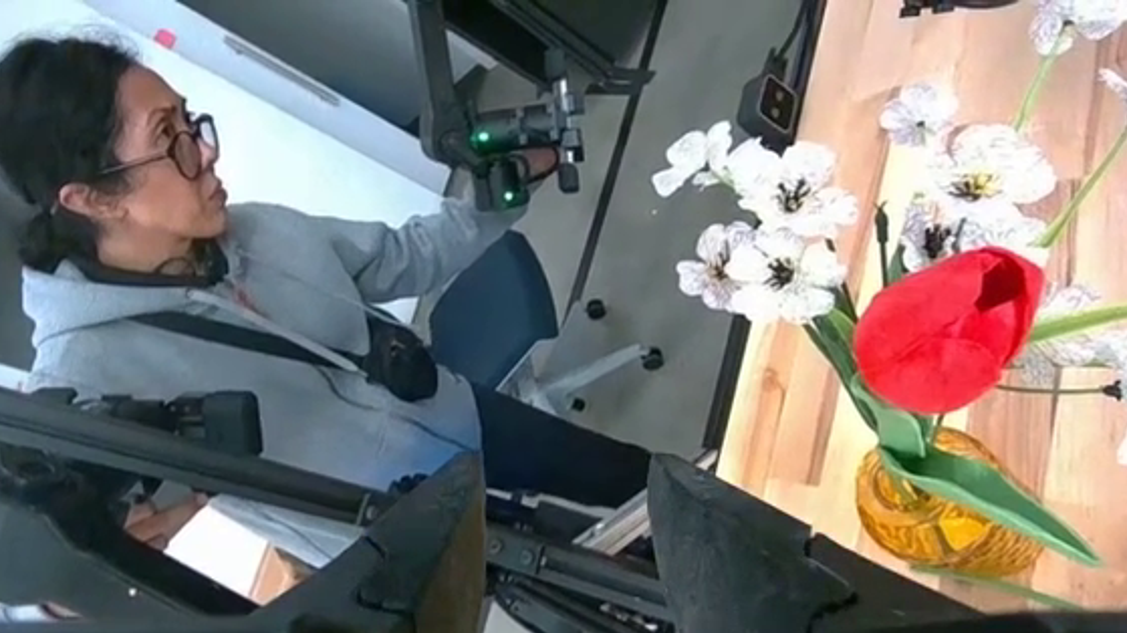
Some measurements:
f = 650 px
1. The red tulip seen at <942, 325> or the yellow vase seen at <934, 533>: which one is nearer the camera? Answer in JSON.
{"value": "red tulip"}
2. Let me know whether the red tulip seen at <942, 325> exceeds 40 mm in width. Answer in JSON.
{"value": false}
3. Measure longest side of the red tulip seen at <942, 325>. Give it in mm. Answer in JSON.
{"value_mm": 40}
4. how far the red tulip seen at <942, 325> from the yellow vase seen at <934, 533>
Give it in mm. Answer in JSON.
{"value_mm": 244}
